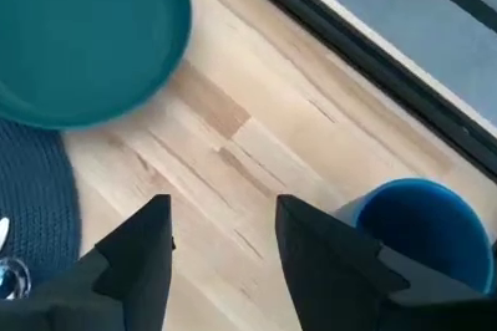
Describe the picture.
A dark two-fingered gripper hovers over a light wooden surface with a teal plate at the upper left, a dark woven mat at the left and a blue cup at the right.
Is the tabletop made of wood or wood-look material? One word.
Yes
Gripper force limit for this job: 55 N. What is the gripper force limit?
55 N
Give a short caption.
Gripper above a wooden tabletop with tableware
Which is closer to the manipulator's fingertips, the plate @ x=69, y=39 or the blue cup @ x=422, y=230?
The blue cup is closer.
